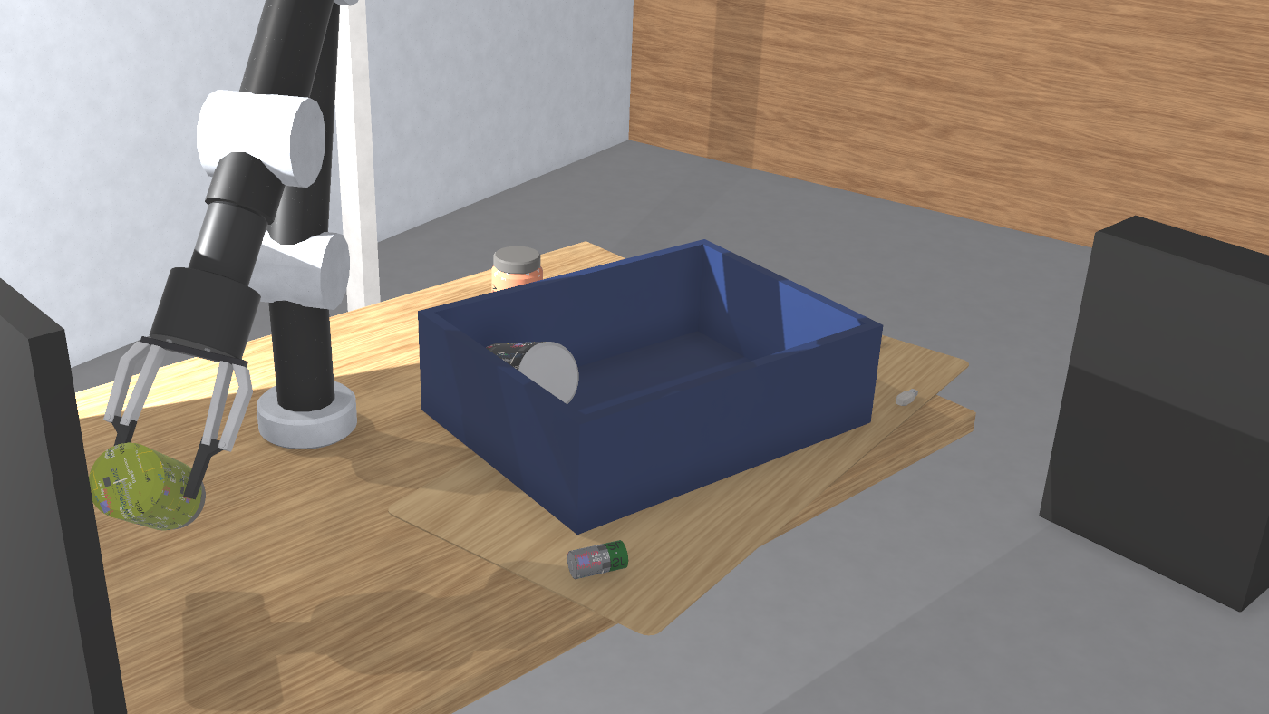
I need the actual distance from the jar located at (x=144, y=487) to the plug located at (x=906, y=397), not the on-screen one.
Answer:
2.8 feet
Range to the plug located at (x=906, y=397)?
Answer:
5.1 feet
What's the depth of point (x=492, y=18) in this frame?
Answer:
15.1 feet
I'd like to know how much farther point (x=1159, y=82) is than the battery located at (x=597, y=559) from where the camera is.
Answer:
10.1 feet
